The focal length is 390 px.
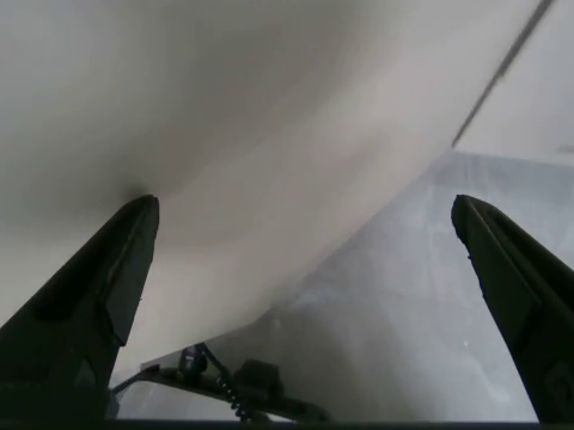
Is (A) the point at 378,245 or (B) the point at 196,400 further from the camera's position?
(A) the point at 378,245

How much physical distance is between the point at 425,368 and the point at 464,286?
0.150 m

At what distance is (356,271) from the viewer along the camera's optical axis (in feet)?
2.245

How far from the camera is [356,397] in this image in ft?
2.142

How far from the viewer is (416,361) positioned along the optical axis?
0.642 meters

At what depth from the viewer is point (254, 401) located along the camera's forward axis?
458 millimetres

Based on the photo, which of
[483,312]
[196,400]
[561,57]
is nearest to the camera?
[561,57]

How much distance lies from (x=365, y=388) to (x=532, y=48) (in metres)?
0.551

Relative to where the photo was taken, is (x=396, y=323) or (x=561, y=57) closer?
(x=561, y=57)

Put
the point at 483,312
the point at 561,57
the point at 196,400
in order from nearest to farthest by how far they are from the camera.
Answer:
the point at 561,57 → the point at 196,400 → the point at 483,312

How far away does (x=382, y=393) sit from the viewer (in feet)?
2.109

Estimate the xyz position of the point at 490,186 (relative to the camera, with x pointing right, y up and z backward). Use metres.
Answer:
(0.337, 0.047, -0.648)

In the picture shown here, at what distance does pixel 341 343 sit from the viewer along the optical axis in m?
0.669

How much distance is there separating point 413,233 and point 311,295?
0.207 meters

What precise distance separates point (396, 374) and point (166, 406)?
0.372 m

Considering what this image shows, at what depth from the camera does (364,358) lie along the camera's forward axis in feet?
2.157

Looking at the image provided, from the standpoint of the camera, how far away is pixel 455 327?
64.0 cm

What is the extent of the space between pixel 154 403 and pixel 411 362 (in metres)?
0.405

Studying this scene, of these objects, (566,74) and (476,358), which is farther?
(476,358)

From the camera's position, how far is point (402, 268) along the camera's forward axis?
2.205 feet

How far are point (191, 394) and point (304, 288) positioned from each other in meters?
0.296

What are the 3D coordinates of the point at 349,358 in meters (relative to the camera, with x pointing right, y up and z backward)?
(0.106, -0.244, -0.662)

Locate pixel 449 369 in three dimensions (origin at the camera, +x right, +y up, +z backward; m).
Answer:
(0.261, -0.250, -0.631)
